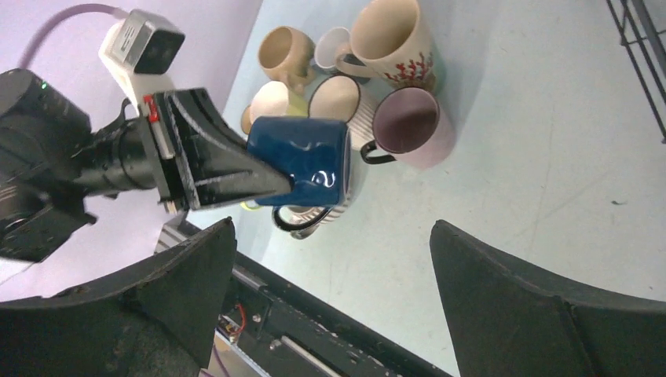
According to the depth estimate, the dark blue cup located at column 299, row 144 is 291 millimetres from the camera.
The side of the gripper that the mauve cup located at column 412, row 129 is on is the right.
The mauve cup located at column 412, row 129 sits 484 millimetres from the camera.
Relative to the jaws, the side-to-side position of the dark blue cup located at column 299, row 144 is 29 millimetres to the left.
